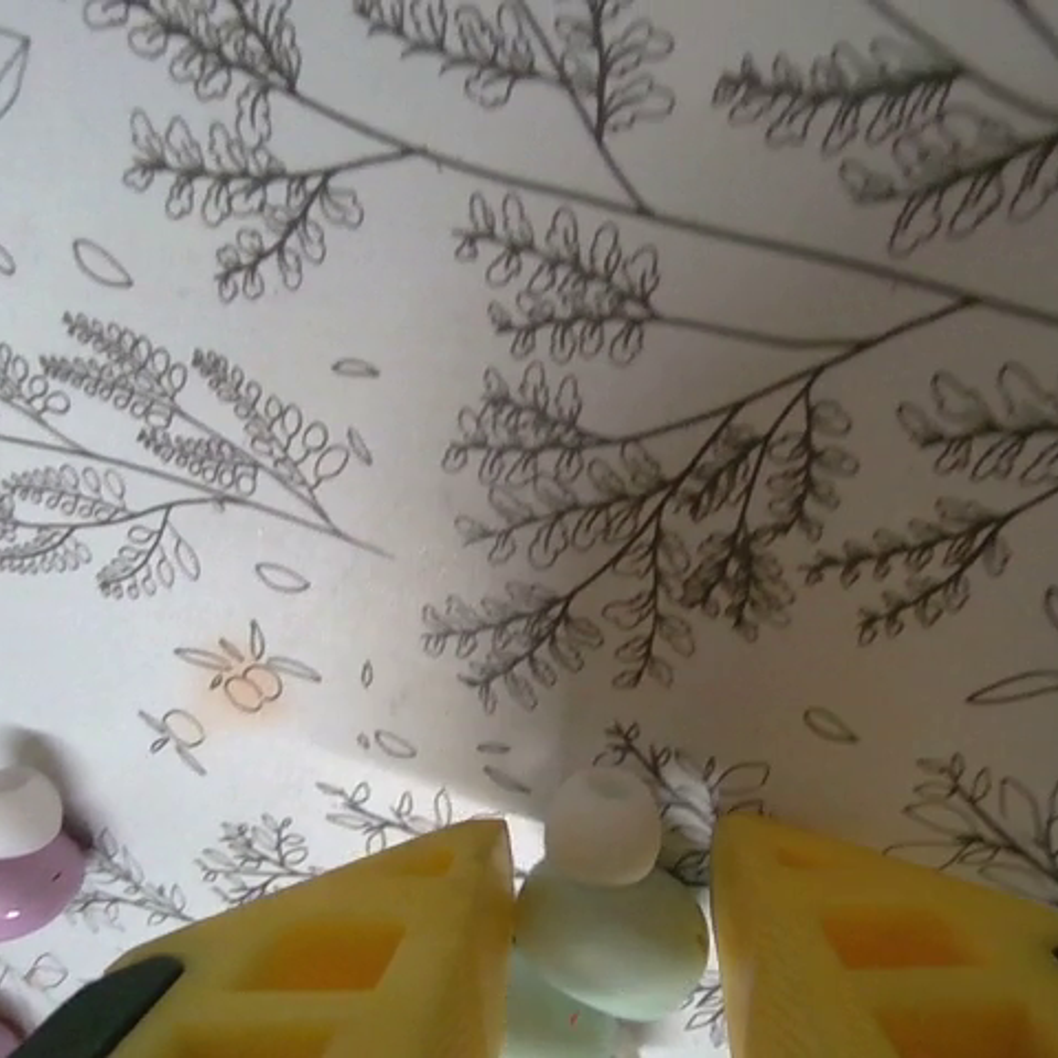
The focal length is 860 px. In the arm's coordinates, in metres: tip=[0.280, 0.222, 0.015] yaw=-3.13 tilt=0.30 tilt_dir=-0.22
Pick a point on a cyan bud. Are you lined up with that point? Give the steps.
Cyan bud: at (613, 937)
Spot straight below the gripper: (612, 856)
Error right in the image ~ 0.001 m
Error up in the image ~ -0.007 m
Image right, in the arm's axes = (cos(yaw), sin(yaw)) = (cos(-3.13), sin(-3.13)) = (-1.000, -0.012)
Image up, in the arm's axes = (-sin(yaw), cos(yaw)) = (0.012, -1.000)
Move = error right * image right + error up * image up = 0.001 * (-1.000, -0.012) + (-0.007) * (0.012, -1.000) = (-0.001, 0.007) m
Goal = tip + move = (0.280, 0.222) + (-0.001, 0.007) = (0.279, 0.229) m
Length of the move = sqrt((-0.001)**2 + 0.007**2) = 0.007 m
Lined up (within 0.02 m)? 0.007 < 0.02, so yes
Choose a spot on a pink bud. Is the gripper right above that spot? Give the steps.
Pink bud: at (1, 867)
Spot straight below the gripper: (612, 856)
Error right in the image ~ -0.085 m
Error up in the image ~ -0.016 m
Image right, in the arm's axes = (cos(yaw), sin(yaw)) = (cos(-3.13), sin(-3.13)) = (-1.000, -0.012)
Image up, in the arm's axes = (-sin(yaw), cos(yaw)) = (0.012, -1.000)
Move = error right * image right + error up * image up = -0.085 * (-1.000, -0.012) + (-0.016) * (0.012, -1.000) = (0.085, 0.017) m
Goal = tip + move = (0.280, 0.222) + (0.085, 0.017) = (0.365, 0.239) m
Length of the move = sqrt(0.085**2 + 0.017**2) = 0.087 m
Lined up (within 0.02 m)? 0.087 >= 0.02, so no
